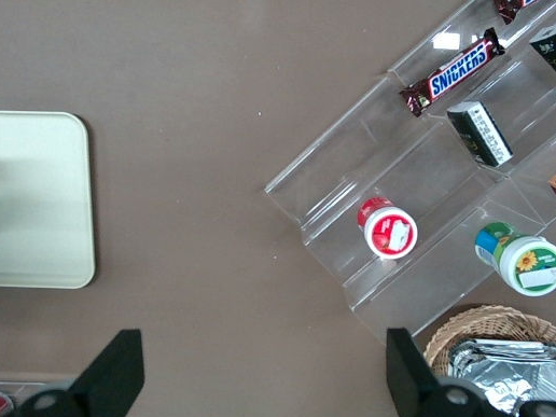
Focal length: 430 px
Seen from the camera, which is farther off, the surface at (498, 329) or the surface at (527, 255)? The surface at (498, 329)
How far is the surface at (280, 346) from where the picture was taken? About 66.5 cm
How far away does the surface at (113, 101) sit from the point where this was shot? About 60.0 cm
